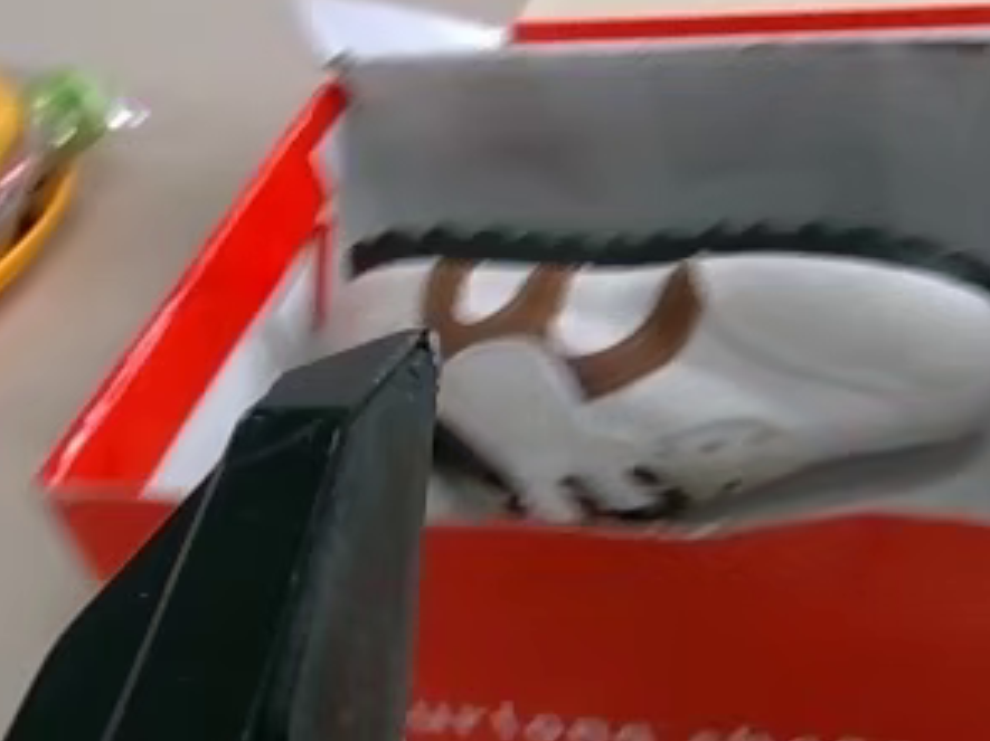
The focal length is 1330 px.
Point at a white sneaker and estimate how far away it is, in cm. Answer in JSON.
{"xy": [622, 393], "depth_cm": 28.3}
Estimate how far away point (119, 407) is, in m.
0.26
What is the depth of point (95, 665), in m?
0.07
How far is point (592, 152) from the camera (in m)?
0.34
